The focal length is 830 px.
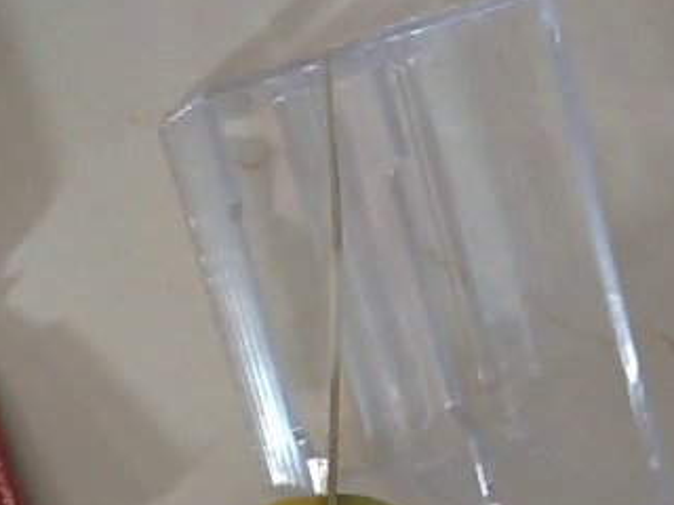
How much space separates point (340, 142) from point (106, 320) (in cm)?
7.6

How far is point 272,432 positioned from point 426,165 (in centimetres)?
8.0

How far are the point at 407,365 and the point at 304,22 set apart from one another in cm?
9.1

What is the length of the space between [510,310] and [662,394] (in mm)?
47

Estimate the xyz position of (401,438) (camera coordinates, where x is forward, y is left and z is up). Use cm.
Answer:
(21.9, -1.7, -4.9)

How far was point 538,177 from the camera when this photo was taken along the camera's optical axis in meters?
0.211

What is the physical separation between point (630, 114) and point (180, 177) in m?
0.115

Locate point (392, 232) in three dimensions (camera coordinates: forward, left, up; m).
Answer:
(0.212, -0.014, 0.005)

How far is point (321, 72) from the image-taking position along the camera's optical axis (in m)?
0.207

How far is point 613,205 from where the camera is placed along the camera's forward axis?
21.2 cm

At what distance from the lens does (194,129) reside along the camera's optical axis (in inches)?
8.18

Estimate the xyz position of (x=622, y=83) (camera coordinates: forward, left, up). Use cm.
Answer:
(20.9, -7.2, 4.3)

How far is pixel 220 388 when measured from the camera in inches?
8.52

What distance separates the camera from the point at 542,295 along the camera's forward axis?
215 millimetres

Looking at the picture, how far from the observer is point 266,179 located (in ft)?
0.688

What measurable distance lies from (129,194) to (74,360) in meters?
0.046

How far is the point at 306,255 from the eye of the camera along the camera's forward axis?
0.212 meters

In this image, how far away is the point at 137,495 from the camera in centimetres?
22.0
